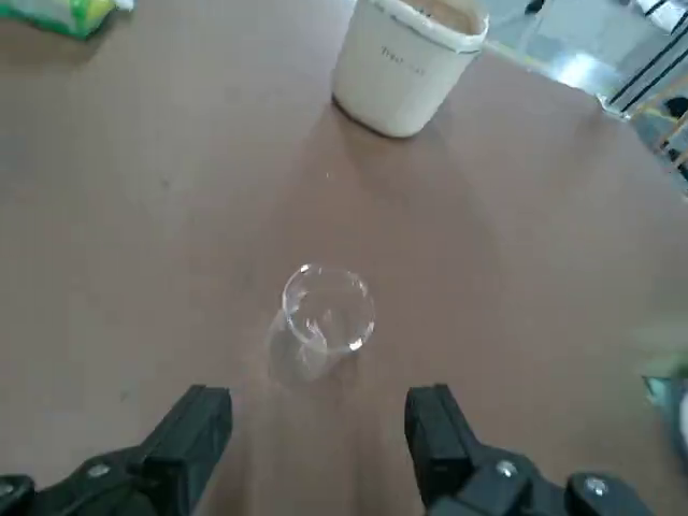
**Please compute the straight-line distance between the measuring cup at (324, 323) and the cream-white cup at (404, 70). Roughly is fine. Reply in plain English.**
It comes to 263mm.

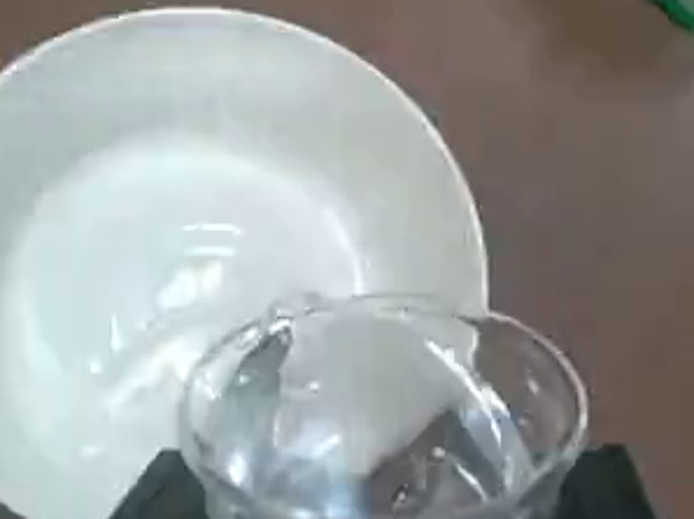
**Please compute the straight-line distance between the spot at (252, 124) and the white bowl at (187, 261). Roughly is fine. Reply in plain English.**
It comes to 40mm.

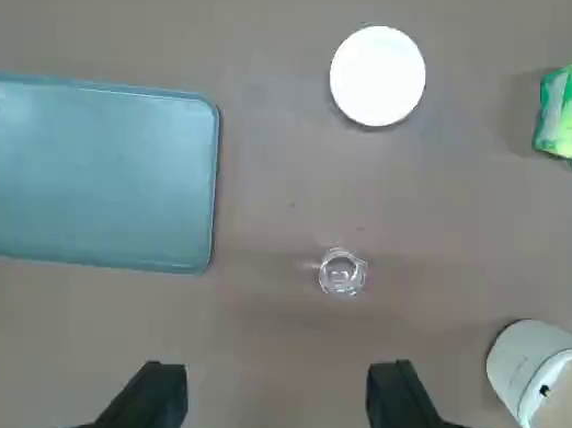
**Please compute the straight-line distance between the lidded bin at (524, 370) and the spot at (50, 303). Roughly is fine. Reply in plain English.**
It comes to 663mm.

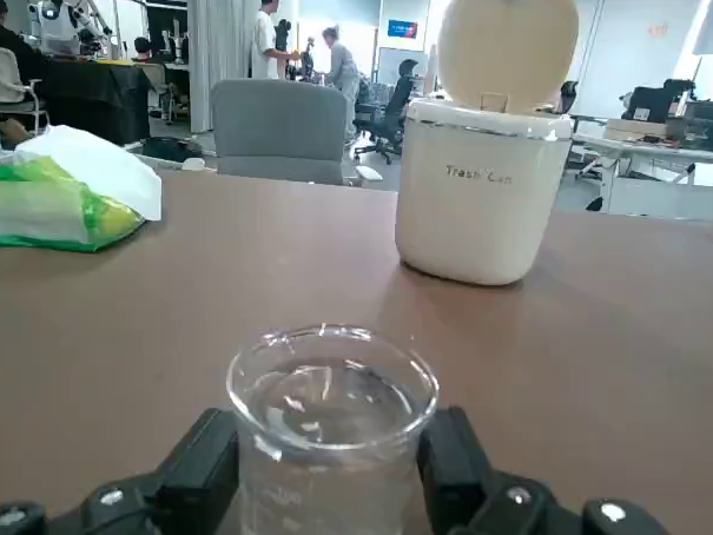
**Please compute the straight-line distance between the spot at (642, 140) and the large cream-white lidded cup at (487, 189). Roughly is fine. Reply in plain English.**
It comes to 2277mm.

